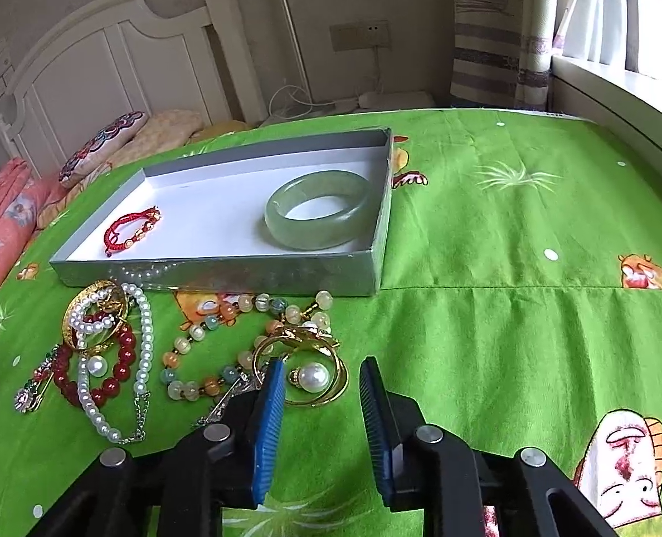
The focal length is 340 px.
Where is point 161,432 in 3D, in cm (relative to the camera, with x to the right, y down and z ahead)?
(-8.6, 8.3, 14.6)

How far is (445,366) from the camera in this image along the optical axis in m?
0.147

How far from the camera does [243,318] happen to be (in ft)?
0.641

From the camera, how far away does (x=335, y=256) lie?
0.171 metres

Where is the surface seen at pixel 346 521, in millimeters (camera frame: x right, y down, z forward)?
(7, 95, 104)

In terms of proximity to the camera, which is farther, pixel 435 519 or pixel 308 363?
pixel 308 363

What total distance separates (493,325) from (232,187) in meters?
0.266

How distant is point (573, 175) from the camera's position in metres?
0.246

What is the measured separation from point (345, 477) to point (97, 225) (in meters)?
0.338

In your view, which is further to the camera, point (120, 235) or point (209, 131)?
point (209, 131)

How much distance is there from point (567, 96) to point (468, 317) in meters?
0.503

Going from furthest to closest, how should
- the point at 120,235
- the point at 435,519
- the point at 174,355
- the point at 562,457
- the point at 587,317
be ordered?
the point at 120,235
the point at 174,355
the point at 587,317
the point at 562,457
the point at 435,519

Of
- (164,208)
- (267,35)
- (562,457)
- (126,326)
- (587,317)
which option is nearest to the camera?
(562,457)

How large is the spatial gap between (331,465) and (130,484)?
0.290ft

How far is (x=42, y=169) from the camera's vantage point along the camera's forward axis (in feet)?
4.302

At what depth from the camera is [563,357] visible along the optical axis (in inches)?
5.27

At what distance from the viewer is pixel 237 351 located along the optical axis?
17.7cm

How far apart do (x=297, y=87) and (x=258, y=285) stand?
97.4 cm

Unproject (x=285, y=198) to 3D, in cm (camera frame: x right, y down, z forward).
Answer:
(-3.4, -5.3, 25.5)

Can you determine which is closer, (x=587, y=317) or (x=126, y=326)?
(x=587, y=317)

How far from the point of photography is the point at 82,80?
3.215ft

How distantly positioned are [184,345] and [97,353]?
2.88 inches

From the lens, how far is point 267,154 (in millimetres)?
326
